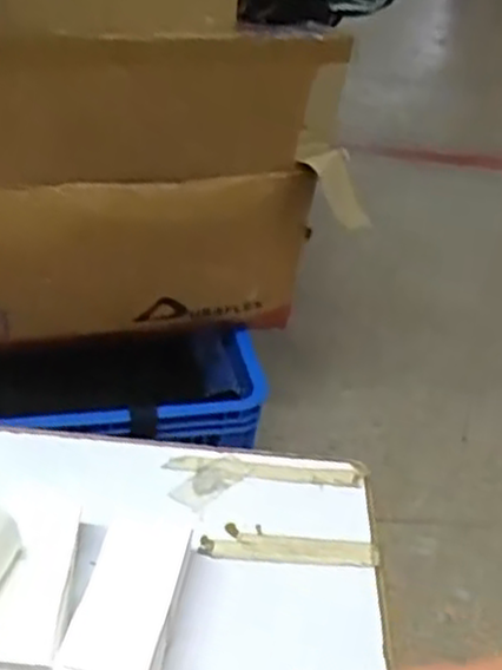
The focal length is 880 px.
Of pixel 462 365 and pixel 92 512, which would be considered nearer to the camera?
pixel 92 512

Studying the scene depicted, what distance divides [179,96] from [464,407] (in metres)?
0.883

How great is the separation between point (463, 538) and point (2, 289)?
81.1 centimetres

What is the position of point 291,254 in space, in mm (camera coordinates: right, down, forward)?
(52, -103, 1168)

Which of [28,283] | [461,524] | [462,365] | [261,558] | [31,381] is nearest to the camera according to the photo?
[261,558]

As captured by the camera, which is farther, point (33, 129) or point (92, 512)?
point (33, 129)

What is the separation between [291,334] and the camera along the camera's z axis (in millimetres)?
1660

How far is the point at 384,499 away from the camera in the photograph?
145.3 cm

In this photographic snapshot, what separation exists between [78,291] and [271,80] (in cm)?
32.7

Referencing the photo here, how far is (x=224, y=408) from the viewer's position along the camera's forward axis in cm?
109.8

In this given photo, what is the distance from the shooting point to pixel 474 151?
2548 millimetres

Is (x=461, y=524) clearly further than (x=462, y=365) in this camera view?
No

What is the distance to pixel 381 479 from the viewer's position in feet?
4.819

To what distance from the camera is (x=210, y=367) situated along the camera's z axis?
4.153 feet

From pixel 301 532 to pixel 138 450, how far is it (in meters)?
0.083

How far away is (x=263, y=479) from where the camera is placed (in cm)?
40.0

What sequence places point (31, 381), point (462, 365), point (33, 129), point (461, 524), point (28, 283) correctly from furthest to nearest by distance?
1. point (462, 365)
2. point (461, 524)
3. point (31, 381)
4. point (28, 283)
5. point (33, 129)

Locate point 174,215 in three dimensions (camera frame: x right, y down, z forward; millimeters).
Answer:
(-89, -138, 1046)

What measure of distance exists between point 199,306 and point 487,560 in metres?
0.630

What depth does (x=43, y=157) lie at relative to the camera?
3.142ft

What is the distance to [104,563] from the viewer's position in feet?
1.164

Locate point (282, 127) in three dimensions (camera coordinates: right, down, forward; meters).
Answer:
(0.033, -0.226, 1.006)

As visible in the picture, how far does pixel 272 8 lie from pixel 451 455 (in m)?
0.757
